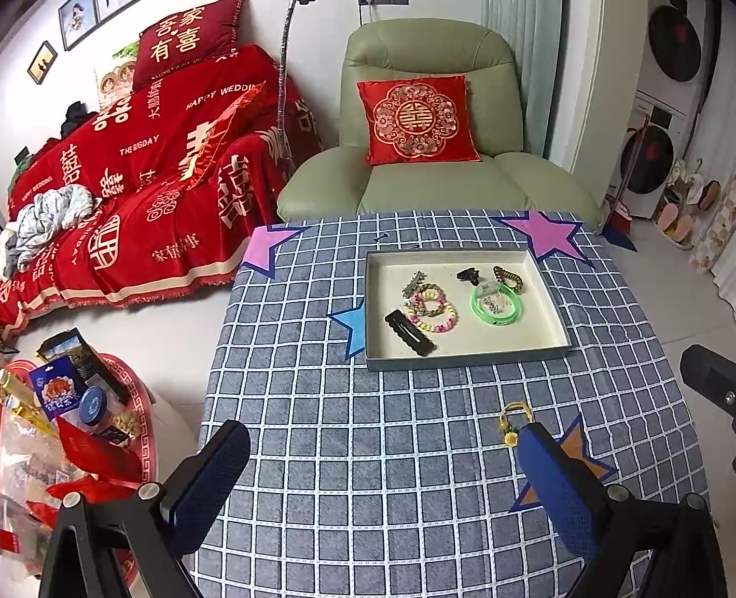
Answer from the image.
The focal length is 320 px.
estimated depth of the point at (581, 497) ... 0.059 m.
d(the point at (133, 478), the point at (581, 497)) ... 0.782 m.
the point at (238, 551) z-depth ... 0.264 m.
